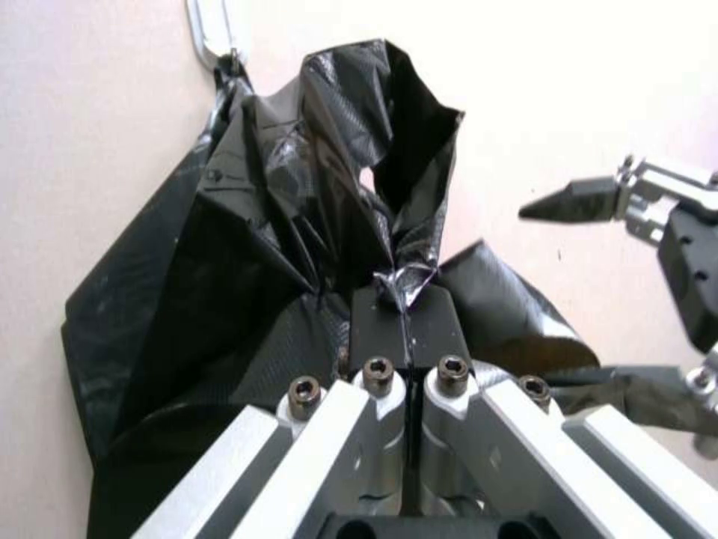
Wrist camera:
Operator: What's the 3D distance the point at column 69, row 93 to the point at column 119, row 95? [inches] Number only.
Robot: 1.2
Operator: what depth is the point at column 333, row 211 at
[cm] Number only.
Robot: 15.8
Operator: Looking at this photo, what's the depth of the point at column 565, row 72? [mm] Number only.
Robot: 526
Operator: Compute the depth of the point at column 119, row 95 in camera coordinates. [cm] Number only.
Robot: 27.1
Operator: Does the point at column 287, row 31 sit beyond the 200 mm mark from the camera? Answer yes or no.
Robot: Yes.
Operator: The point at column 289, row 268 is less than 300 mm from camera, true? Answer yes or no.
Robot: Yes.
